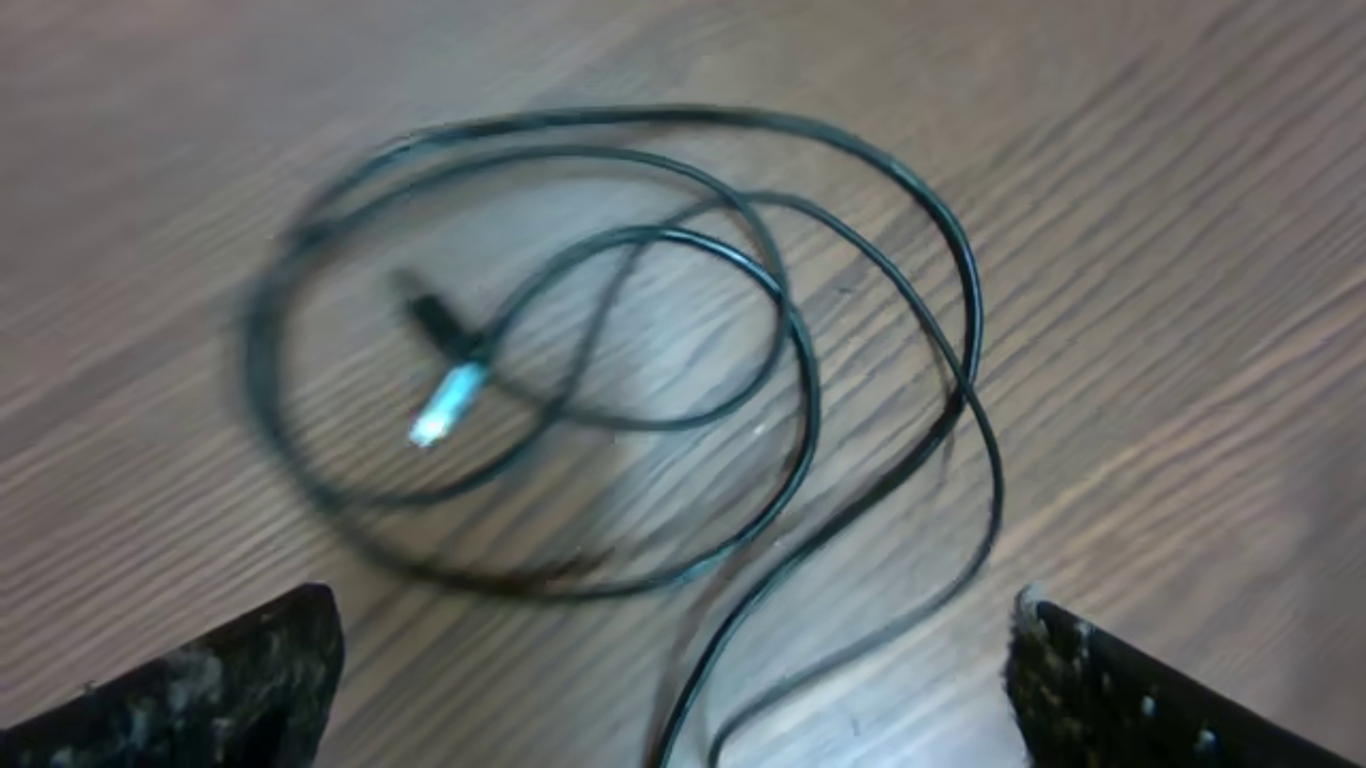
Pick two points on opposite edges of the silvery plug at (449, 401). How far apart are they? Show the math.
Real size ≈ 3.2 cm
Endpoints: (418, 446), (475, 364)
Apparent size = √((475 - 418)² + (446 - 364)²) = 100 px
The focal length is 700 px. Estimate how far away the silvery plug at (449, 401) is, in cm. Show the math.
Distance = focal length · real size / apparent size = 700 · 3.2 / 100 = 22.4 cm
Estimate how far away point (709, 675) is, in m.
0.23
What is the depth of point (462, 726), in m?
0.22
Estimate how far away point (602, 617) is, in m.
0.23
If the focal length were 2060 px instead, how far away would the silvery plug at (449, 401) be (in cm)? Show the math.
Distance = focal length · real size / apparent size = 2060 · 3.2 / 100 = 65.9 cm
